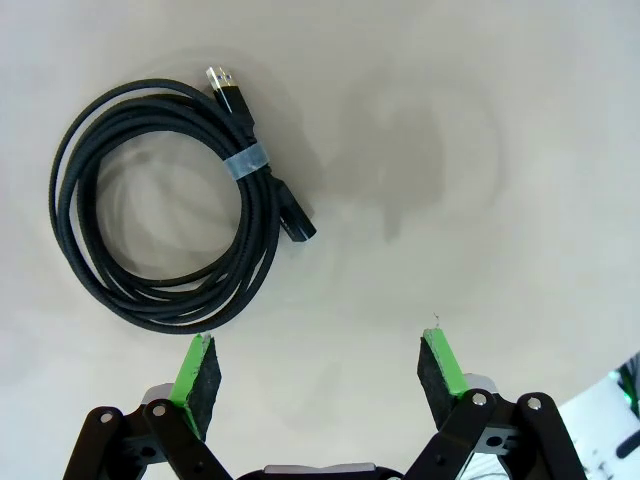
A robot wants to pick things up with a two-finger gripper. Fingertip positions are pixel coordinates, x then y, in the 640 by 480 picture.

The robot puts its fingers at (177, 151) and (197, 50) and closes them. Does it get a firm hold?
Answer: Yes

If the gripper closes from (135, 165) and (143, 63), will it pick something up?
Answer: Yes

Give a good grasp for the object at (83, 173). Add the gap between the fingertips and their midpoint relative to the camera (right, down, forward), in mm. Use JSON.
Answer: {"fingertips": [[79, 93], [131, 168]], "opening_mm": 53, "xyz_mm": [-111, -60, 158]}

